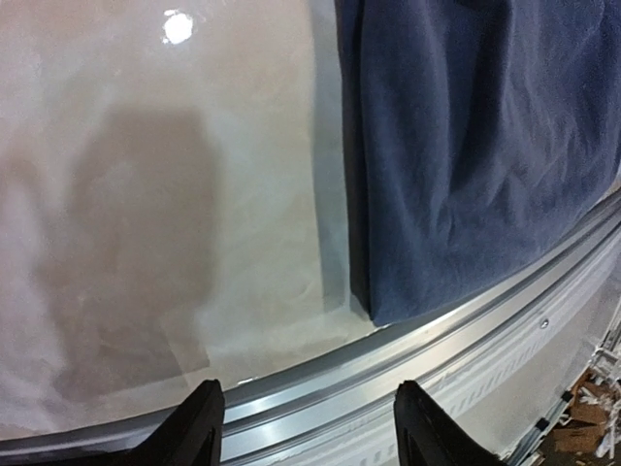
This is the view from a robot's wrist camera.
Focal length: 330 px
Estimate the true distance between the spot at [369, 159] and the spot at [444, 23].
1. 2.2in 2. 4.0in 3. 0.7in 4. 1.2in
1
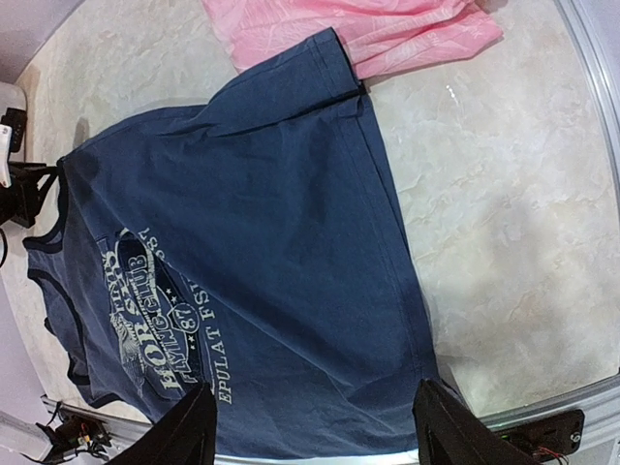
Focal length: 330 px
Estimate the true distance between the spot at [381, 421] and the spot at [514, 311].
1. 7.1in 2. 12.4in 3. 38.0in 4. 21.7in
1
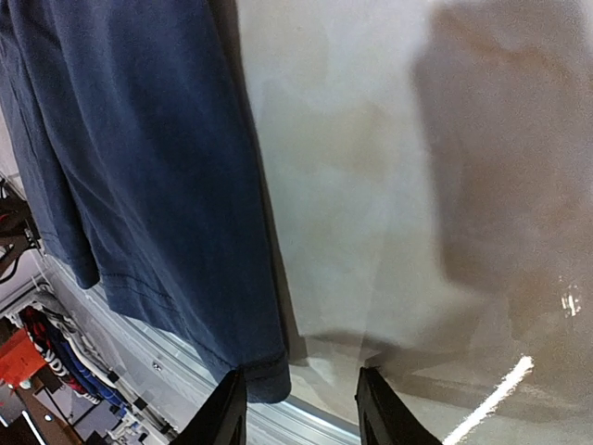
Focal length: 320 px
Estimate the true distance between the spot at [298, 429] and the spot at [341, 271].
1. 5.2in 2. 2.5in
1
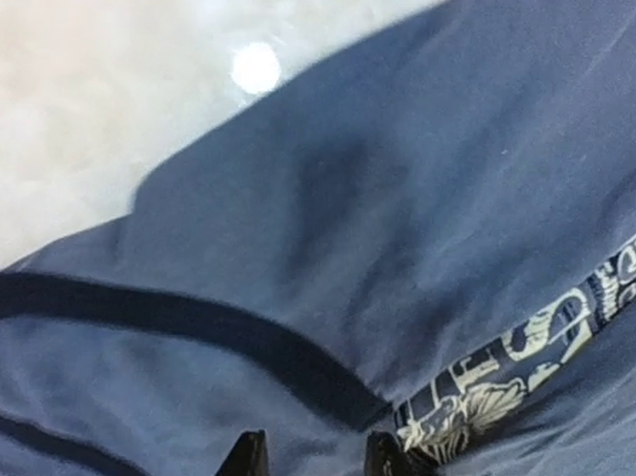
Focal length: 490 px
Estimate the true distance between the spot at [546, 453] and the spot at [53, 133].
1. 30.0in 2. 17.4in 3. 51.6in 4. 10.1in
4
